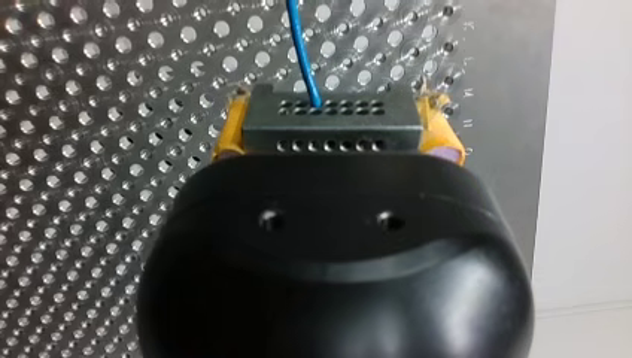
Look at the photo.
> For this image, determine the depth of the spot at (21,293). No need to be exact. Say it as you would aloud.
Thirty-four centimetres
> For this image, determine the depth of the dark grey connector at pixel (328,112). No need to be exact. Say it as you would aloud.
Eleven centimetres
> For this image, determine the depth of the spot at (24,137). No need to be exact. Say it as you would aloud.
Twenty-nine centimetres
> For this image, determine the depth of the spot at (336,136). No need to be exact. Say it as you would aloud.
Eleven centimetres
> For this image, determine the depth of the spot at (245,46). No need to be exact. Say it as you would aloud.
Twenty-seven centimetres
